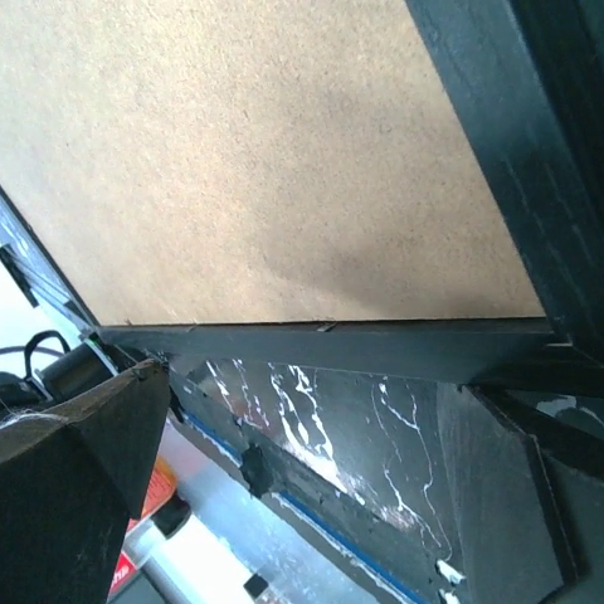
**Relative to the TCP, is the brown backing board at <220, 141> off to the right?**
No.

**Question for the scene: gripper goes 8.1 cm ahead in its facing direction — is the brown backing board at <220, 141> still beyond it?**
No.

